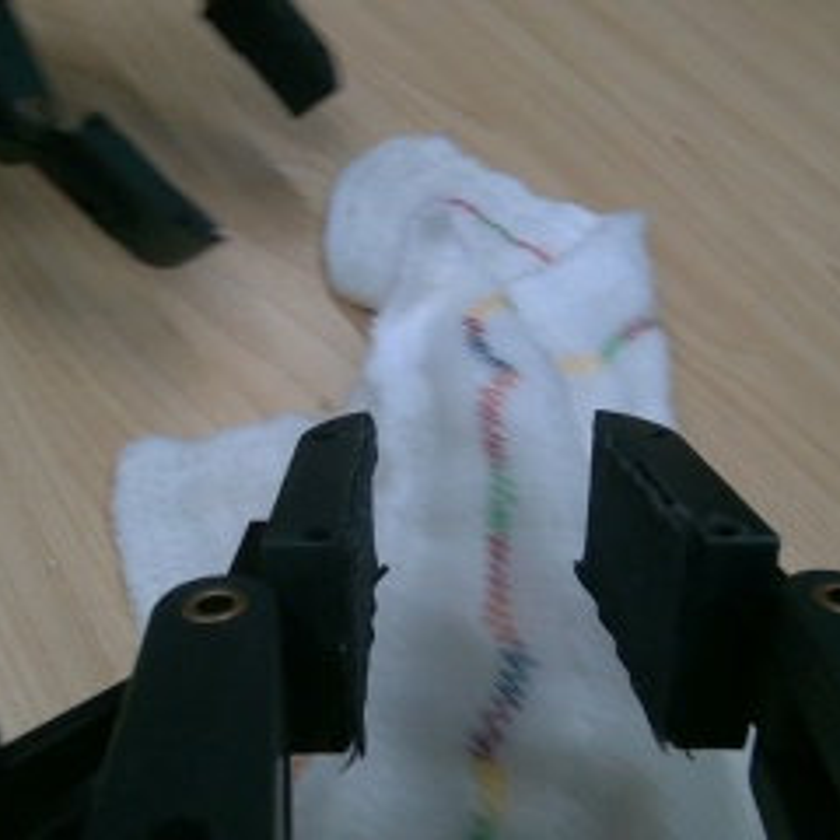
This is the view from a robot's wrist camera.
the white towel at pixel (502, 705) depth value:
15.3cm
